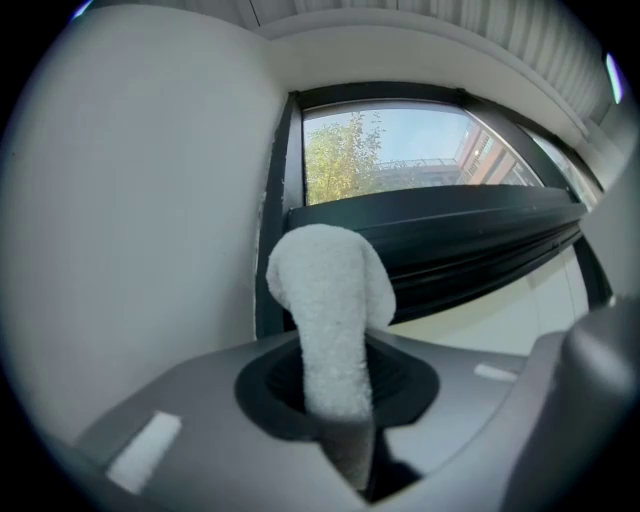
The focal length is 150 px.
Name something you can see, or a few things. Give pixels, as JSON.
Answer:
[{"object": "white terry cloth", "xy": [336, 300]}]

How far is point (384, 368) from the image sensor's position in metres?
0.063
